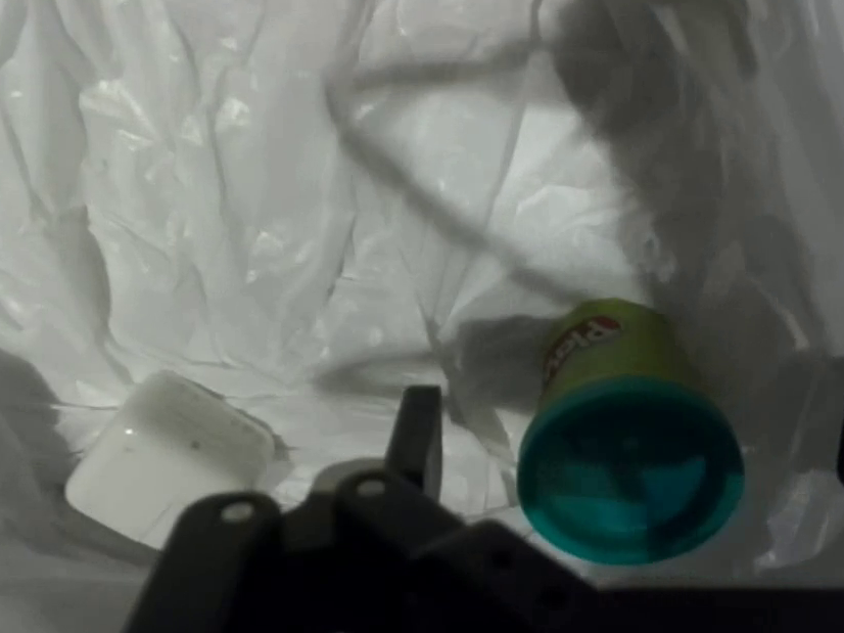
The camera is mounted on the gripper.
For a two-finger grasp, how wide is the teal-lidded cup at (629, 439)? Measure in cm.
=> ~4.9 centimetres
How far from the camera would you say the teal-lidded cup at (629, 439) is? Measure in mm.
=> ~174 millimetres
